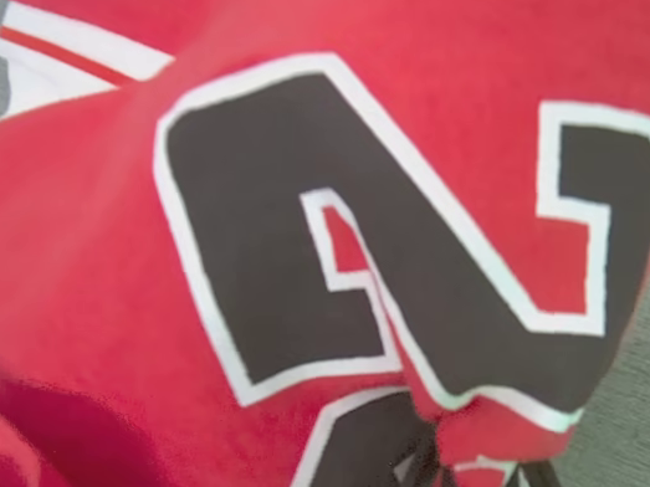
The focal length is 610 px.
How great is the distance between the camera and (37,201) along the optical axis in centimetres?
17.1

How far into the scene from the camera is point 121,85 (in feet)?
0.608

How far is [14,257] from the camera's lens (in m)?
0.165

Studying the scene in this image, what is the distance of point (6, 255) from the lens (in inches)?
6.60

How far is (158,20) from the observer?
189 millimetres

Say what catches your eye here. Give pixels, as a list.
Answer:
- garment (51, 286)
